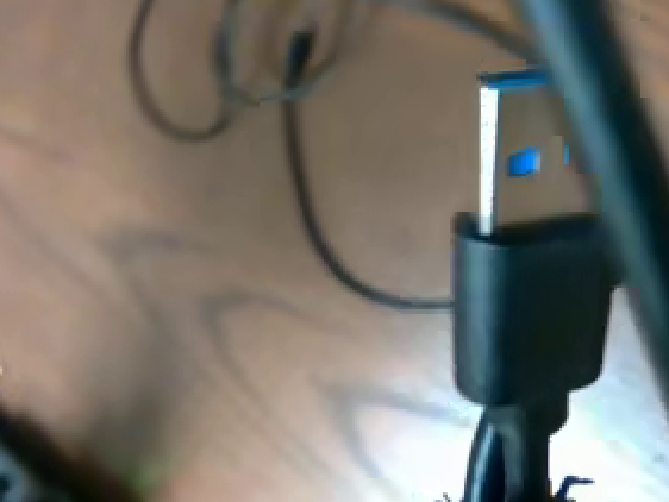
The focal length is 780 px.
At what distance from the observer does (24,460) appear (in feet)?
1.938

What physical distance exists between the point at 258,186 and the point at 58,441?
0.259 m

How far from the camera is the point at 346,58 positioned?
45.7 cm

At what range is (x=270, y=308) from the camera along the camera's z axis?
48.8cm

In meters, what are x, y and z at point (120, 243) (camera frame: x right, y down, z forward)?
(-0.142, -0.004, 0.564)

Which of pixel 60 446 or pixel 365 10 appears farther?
pixel 60 446

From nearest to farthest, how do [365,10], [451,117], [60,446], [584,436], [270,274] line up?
[584,436], [451,117], [365,10], [270,274], [60,446]

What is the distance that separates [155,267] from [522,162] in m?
0.481

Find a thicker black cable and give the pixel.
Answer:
[613,155]

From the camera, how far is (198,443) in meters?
0.522

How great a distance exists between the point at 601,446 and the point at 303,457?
0.186 meters

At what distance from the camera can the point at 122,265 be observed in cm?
56.2

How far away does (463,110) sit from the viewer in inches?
16.25

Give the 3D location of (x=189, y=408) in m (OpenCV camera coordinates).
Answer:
(-0.092, 0.103, 0.526)

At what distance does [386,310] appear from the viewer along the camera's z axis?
17.25 inches

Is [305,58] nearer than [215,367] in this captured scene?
Yes

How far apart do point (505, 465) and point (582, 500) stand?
31.7 centimetres

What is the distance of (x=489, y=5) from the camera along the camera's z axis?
404mm
